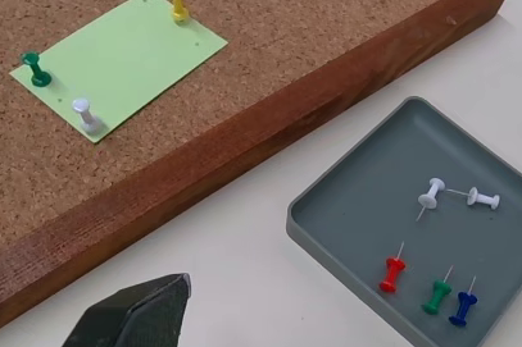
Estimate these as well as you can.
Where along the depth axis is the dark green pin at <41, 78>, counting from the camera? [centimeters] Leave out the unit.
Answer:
20.5
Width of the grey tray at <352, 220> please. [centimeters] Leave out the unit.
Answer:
9.1
